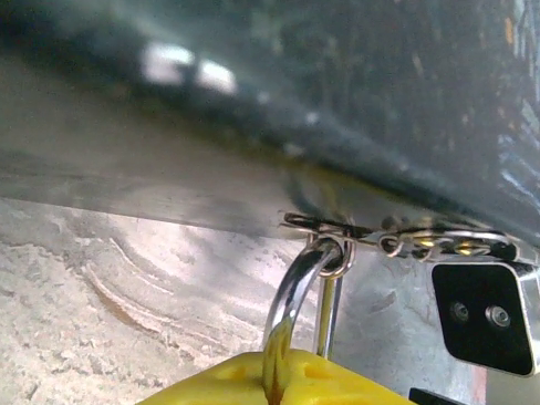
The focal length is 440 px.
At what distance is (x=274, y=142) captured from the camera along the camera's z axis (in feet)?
0.136

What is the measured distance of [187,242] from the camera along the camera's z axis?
0.412ft

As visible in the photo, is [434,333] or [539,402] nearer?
[539,402]

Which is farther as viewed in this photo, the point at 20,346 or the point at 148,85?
the point at 20,346

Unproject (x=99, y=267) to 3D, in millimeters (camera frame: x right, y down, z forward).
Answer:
(-42, 16, 105)

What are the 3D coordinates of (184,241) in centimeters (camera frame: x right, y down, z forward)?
(-2.5, 1.1, 12.5)

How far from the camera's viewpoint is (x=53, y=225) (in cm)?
9.7

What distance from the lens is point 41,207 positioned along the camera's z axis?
9.5 cm

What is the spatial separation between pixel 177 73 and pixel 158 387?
0.105 meters

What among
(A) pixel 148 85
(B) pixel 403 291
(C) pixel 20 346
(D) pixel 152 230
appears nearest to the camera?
(A) pixel 148 85

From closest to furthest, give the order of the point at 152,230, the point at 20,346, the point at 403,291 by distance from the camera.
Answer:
the point at 20,346 < the point at 152,230 < the point at 403,291

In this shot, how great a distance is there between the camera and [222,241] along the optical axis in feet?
0.447

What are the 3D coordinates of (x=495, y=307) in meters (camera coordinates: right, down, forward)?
(0.077, 0.036, 0.148)

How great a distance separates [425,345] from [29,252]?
0.724ft

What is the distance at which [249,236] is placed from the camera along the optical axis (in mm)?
145

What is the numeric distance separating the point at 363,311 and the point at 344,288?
0.063 ft

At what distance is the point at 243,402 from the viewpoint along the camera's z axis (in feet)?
0.227

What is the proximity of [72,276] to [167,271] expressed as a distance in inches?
1.08

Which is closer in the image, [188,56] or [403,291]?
[188,56]

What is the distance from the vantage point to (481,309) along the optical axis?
153 mm

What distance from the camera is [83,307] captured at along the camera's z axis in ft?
0.332
